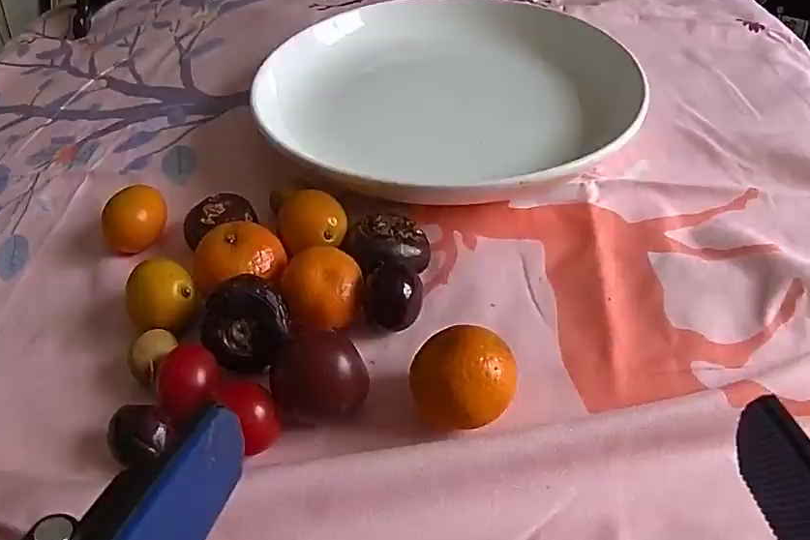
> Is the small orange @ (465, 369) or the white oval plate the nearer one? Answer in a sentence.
The small orange sits closer.
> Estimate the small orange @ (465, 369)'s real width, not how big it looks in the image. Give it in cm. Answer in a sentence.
I'd say 4.0 cm.
